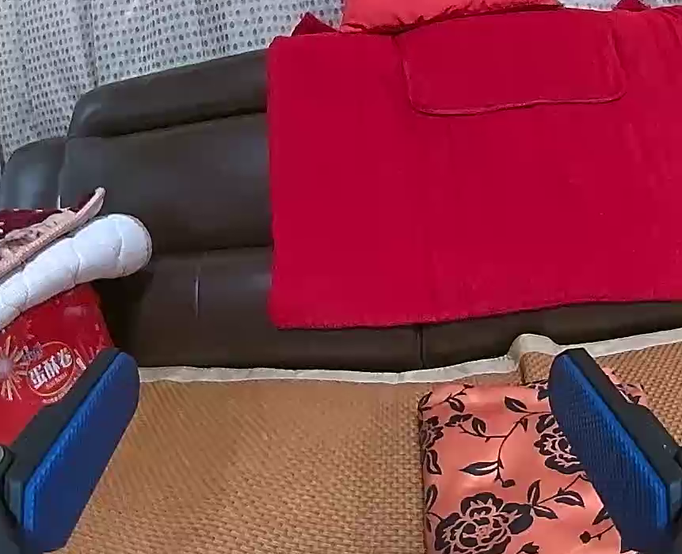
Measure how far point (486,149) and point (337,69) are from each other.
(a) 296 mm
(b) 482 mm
a

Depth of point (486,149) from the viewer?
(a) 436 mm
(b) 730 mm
b

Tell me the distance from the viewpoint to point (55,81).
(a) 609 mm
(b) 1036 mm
b

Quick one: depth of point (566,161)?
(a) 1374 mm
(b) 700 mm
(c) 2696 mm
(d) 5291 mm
b

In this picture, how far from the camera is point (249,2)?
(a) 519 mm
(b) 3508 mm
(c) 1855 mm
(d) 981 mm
d

